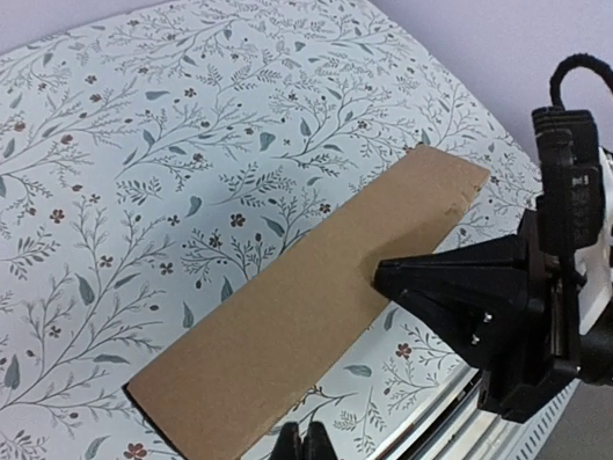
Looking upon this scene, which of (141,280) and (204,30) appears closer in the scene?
(141,280)

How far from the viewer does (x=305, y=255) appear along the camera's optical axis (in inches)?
8.56

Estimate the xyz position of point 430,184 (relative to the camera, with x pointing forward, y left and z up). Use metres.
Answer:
(0.260, -0.084, 0.031)

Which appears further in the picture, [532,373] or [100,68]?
[100,68]

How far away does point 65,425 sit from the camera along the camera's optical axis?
10.81 inches

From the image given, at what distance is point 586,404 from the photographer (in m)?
0.437

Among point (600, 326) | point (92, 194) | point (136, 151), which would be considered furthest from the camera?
point (136, 151)

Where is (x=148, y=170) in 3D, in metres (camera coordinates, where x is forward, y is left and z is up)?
(0.417, 0.177, 0.067)

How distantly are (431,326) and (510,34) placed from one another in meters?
0.669

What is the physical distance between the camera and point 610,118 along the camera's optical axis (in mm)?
530

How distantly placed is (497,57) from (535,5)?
5.38 inches

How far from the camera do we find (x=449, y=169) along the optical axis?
26.9 cm

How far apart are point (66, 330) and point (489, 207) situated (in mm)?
564

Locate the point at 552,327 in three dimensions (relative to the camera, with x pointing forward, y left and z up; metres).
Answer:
(0.150, -0.110, -0.043)

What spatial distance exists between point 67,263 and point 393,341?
1.138ft

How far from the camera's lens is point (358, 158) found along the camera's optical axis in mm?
514

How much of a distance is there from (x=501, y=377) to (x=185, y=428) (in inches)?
6.05

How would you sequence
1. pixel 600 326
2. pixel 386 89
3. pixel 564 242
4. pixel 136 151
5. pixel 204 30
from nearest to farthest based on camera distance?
1. pixel 564 242
2. pixel 600 326
3. pixel 136 151
4. pixel 204 30
5. pixel 386 89

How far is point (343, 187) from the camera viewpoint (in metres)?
0.483

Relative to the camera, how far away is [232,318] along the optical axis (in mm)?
187

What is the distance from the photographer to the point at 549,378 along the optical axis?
13.9cm

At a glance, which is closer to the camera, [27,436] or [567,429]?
[27,436]

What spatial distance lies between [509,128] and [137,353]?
2.463 feet
